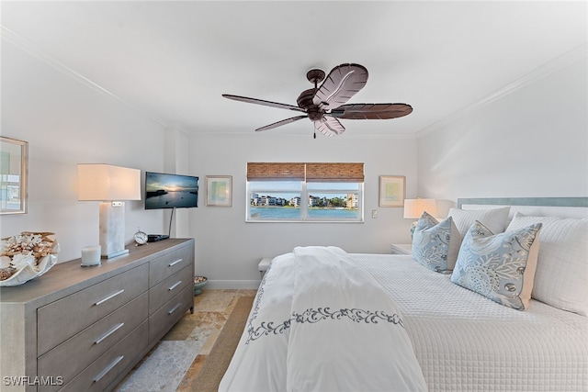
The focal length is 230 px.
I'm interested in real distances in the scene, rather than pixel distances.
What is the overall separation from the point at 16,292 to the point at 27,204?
0.70 meters

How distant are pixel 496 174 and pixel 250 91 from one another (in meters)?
2.52

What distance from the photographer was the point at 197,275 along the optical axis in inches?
144

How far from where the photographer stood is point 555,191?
178cm

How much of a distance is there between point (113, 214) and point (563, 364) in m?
3.05

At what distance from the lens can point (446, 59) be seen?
66.5 inches

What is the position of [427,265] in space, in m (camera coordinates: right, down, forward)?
(1.19, 0.62, 2.09)

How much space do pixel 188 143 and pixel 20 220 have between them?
234 cm

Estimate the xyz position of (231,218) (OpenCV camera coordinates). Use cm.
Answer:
(-99, 36, 369)

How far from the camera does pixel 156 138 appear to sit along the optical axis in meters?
3.12

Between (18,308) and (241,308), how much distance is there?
7.31ft

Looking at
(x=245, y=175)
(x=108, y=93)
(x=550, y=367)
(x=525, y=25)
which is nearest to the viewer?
(x=550, y=367)

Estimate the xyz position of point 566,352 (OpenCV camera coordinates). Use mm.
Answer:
(1306, 753, 1121)

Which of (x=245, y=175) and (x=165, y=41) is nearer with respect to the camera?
(x=165, y=41)

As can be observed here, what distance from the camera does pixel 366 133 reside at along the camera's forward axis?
3.63 m

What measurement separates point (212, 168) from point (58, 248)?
2.37 m

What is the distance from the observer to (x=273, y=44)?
5.03ft

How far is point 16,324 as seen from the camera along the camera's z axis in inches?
43.3

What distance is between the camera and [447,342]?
114cm

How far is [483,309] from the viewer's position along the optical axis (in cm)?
131

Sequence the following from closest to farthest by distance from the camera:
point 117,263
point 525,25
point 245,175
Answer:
point 525,25 → point 117,263 → point 245,175

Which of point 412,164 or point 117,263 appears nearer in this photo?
point 117,263

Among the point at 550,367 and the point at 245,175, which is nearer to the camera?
the point at 550,367
